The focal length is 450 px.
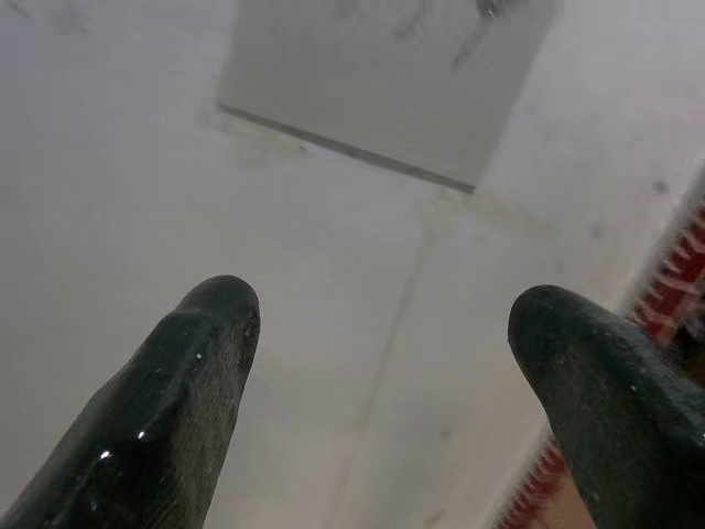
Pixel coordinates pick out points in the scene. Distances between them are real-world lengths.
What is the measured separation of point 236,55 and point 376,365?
40.7 cm

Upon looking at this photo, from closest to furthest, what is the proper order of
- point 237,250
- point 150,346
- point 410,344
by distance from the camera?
point 150,346 < point 237,250 < point 410,344

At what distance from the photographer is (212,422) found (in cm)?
7.3

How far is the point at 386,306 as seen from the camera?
571 mm

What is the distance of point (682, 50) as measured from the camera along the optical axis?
0.510 meters

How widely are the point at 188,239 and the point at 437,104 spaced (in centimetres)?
31.3

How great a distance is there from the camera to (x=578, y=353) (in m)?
0.078

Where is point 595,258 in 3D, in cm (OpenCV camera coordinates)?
(32.1, -0.5, 59.5)

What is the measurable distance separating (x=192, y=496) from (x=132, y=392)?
0.065 ft

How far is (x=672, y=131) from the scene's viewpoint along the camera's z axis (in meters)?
0.546

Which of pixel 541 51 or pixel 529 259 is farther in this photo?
pixel 529 259

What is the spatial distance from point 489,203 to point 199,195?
1.102 feet

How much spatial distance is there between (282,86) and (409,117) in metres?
0.138

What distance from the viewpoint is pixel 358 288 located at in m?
0.555

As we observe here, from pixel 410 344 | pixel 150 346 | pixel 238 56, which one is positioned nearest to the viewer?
pixel 150 346

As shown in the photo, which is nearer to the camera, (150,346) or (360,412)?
(150,346)

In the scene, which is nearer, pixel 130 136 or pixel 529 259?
pixel 130 136

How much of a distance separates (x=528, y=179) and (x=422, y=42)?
8.02 inches

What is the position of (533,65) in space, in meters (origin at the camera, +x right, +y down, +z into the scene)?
(0.194, -0.215, 0.485)

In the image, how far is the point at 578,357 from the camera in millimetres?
77

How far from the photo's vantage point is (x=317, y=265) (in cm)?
53.5

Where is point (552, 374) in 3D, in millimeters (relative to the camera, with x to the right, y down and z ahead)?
(38, 22, 87)

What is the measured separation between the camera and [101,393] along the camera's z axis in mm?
63
